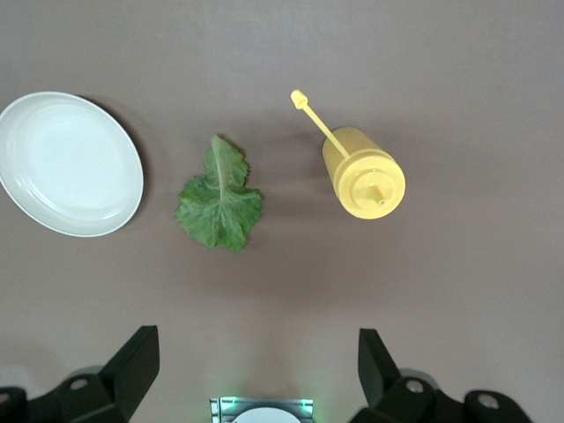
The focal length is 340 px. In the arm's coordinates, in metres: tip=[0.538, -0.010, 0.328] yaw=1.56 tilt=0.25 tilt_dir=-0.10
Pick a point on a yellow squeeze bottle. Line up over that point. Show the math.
Yellow squeeze bottle: pixel (367, 178)
Where the gripper would land: (278, 171)
Error right in the picture ≈ 0.082 m
Error up in the picture ≈ 0.036 m (measured in the arm's xy plane; from this camera angle, the point appears below the landing spot)
Picture right, in the arm's axes = (cos(yaw), sin(yaw)) = (cos(1.56), sin(1.56)) = (0.011, 1.000)
Picture up, in the arm's axes = (-sin(yaw), cos(yaw)) = (-1.000, 0.011)
Move = error right × picture right + error up × picture up = 0.082 × (0.011, 1.000) + 0.036 × (-1.000, 0.011) = (-0.035, 0.082) m
New position = tip + move = (0.538, -0.010) + (-0.035, 0.082) = (0.503, 0.072) m
Length of the move = √((-0.035)² + 0.082²) = 0.089 m
Lined up before the move (within 0.02 m)? 0.089 ≥ 0.02, so no
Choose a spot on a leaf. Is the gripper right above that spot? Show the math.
Leaf: pixel (218, 211)
Where the gripper would land: (278, 171)
Error right in the picture ≈ -0.085 m
Error up in the picture ≈ -0.052 m
Picture right, in the arm's axes = (cos(yaw), sin(yaw)) = (cos(1.56), sin(1.56)) = (0.011, 1.000)
Picture up, in the arm's axes = (-sin(yaw), cos(yaw)) = (-1.000, 0.011)
Move = error right × picture right + error up × picture up = -0.085 × (0.011, 1.000) + (-0.052) × (-1.000, 0.011) = (0.051, -0.086) m
New position = tip + move = (0.538, -0.010) + (0.051, -0.086) = (0.589, -0.096) m
Length of the move = √(0.051² + (-0.086)²) = 0.100 m
Lined up (within 0.02 m)? 0.100 ≥ 0.02, so no
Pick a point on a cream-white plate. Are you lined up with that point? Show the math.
Cream-white plate: pixel (71, 171)
Where the gripper would land: (278, 171)
Error right in the picture ≈ -0.290 m
Error up in the picture ≈ 0.003 m
Picture right, in the arm's axes = (cos(yaw), sin(yaw)) = (cos(1.56), sin(1.56)) = (0.011, 1.000)
Picture up, in the arm's axes = (-sin(yaw), cos(yaw)) = (-1.000, 0.011)
Move = error right × picture right + error up × picture up = -0.290 × (0.011, 1.000) + 0.003 × (-1.000, 0.011) = (-0.006, -0.290) m
New position = tip + move = (0.538, -0.010) + (-0.006, -0.290) = (0.532, -0.300) m
Length of the move = √((-0.006)² + (-0.290)²) = 0.290 m
Lined up (within 0.02 m)? 0.290 ≥ 0.02, so no
